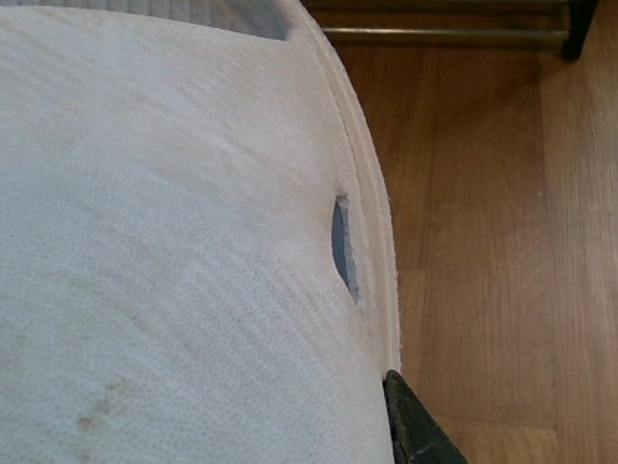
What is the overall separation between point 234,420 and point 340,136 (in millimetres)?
54

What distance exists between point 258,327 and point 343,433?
0.051 feet

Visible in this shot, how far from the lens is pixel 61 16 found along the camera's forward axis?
77 mm

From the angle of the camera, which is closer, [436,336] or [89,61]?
[89,61]

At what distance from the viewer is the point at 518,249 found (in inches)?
21.53

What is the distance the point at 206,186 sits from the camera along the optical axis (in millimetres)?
66

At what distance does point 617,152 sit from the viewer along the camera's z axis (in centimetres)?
59.2

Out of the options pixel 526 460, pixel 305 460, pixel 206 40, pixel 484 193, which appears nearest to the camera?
pixel 305 460

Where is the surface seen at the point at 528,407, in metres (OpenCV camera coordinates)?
(0.180, 0.143, 0.468)

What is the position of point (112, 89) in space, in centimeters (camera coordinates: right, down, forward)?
(-2.4, -1.7, 7.2)

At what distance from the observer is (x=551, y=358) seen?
0.488m

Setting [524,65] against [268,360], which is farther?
[524,65]

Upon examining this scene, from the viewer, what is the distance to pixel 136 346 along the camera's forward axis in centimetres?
5.6

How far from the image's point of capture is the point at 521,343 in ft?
1.631

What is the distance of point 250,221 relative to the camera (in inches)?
2.60

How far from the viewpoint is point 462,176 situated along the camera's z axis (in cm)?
60.0

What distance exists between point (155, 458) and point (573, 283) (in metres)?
0.534

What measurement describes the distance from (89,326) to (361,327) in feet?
0.113

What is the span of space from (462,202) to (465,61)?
20.6 cm

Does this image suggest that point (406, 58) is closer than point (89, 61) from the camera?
No

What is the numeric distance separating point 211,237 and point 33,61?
3.3 centimetres

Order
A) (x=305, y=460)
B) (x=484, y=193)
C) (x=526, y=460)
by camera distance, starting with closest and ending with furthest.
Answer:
(x=305, y=460)
(x=526, y=460)
(x=484, y=193)

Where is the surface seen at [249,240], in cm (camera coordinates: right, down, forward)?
(-0.6, 0.1, 6.5)
